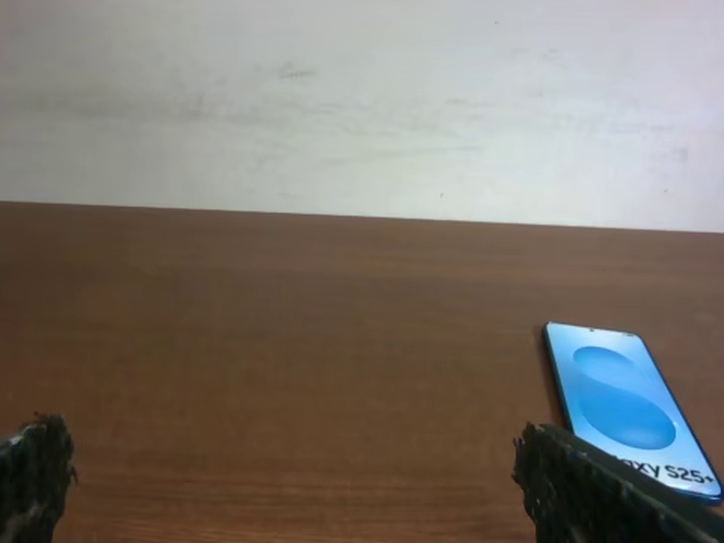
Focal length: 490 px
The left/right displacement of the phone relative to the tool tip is 22 cm right.
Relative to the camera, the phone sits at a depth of 33 cm.
